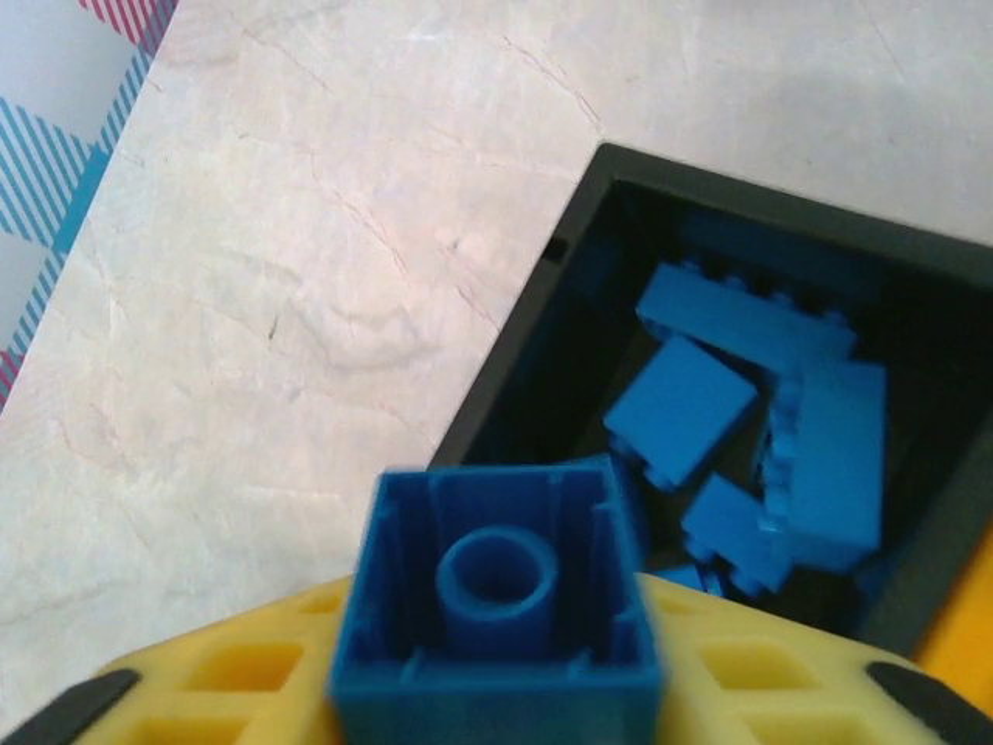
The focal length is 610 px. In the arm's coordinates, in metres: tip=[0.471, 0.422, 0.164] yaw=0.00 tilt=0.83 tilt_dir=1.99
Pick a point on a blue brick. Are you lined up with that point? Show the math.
Blue brick: at (497, 623)
Spot straight below the gripper: (499, 604)
Error right in the image ≈ 0.010 m
Error up in the image ≈ -0.001 m
Image right, in the arm's axes = (cos(yaw), sin(yaw)) = (cos(0.00), sin(0.00)) = (1.000, 0.000)
Image up, in the arm's axes = (-sin(yaw), cos(yaw)) = (0.000, 1.000)
Move = error right · image right + error up · image up = 0.010 · (1.000, 0.000) + (-0.001) · (0.000, 1.000) = (0.010, -0.001) m
Goal = tip + move = (0.471, 0.422) + (0.010, -0.001) = (0.481, 0.421) m
Length of the move = √(0.010² + (-0.001)²) = 0.010 m
Lined up (within 0.02 m)? 0.010 < 0.02, so yes
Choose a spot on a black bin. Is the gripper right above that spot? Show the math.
Black bin: at (528, 365)
Spot straight below the gripper: (499, 604)
Error right in the image ≈ -0.020 m, after correcting for the viewing angle (in raw pixels, the point is right of the landing spot)
Error up in the image ≈ 0.060 m
Image right, in the arm's axes = (cos(yaw), sin(yaw)) = (cos(0.00), sin(0.00)) = (1.000, 0.000)
Image up, in the arm's axes = (-sin(yaw), cos(yaw)) = (0.000, 1.000)
Move = error right · image right + error up · image up = -0.020 · (1.000, 0.000) + 0.060 · (0.000, 1.000) = (-0.020, 0.060) m
Goal = tip + move = (0.471, 0.422) + (-0.020, 0.060) = (0.451, 0.482) m
Length of the move = √((-0.020)² + 0.060²) = 0.063 m
Lined up (within 0.02 m)? 0.063 ≥ 0.02, so no
